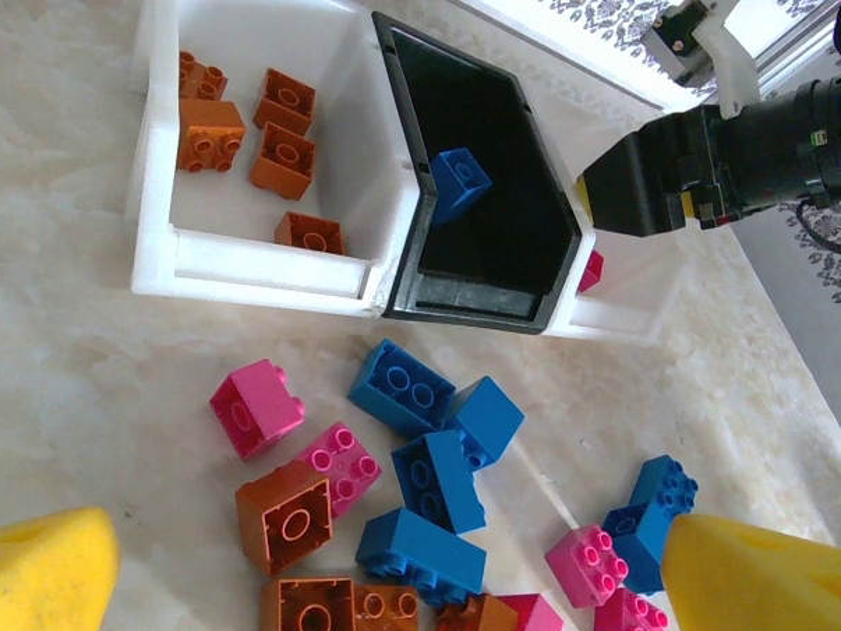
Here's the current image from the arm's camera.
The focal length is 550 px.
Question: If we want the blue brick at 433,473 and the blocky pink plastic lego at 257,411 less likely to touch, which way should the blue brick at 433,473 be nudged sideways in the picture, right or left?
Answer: right

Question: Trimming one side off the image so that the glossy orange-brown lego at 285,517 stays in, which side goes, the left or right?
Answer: right

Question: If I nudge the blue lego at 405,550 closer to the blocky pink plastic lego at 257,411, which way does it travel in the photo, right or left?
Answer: left

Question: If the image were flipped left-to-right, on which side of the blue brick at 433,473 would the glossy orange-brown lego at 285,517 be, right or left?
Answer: right

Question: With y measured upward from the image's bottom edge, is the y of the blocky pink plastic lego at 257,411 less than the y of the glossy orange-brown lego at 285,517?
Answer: no

